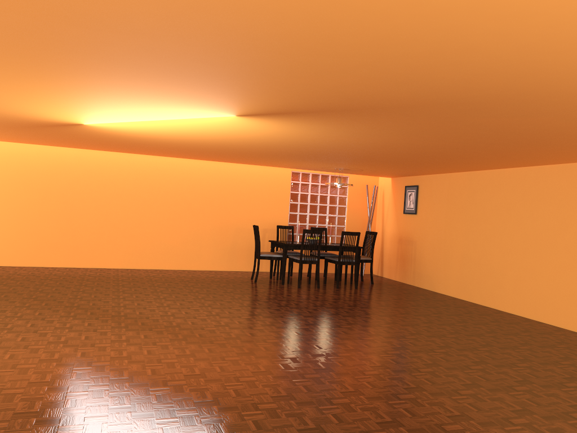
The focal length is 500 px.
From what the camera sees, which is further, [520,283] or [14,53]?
[520,283]

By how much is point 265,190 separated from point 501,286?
3.93 meters

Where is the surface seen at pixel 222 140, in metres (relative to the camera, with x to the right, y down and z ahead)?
(-0.68, -0.78, 5.17)

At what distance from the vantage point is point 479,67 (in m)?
2.21

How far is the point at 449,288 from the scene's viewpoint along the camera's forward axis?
6.95m

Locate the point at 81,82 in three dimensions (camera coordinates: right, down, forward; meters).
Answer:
(-1.23, -0.80, 2.97)

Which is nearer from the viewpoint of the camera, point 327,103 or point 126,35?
point 126,35

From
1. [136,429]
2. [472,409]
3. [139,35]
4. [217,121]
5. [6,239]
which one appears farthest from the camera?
[6,239]

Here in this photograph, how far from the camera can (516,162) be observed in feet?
17.8

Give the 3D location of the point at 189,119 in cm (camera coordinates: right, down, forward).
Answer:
(-79, -78, 401)

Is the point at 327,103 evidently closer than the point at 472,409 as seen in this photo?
No

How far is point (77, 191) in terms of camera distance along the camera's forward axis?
289 inches

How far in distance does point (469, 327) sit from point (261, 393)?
2855mm

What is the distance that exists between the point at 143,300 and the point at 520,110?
396cm

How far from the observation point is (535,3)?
1.54 m

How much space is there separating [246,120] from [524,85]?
2099mm

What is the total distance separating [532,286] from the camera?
18.3 feet

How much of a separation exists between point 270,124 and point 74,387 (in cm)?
236

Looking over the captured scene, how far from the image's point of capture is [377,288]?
7226 millimetres

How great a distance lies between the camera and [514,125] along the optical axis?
135 inches

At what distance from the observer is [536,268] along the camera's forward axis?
5.54m

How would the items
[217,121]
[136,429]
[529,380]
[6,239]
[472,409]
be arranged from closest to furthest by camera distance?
[136,429] → [472,409] → [529,380] → [217,121] → [6,239]

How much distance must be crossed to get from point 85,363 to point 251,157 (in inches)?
158
